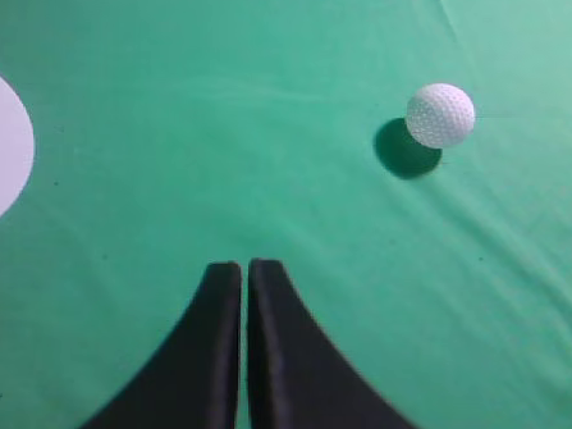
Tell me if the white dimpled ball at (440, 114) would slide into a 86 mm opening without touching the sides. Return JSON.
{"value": true}
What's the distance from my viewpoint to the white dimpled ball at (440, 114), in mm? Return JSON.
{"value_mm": 367}
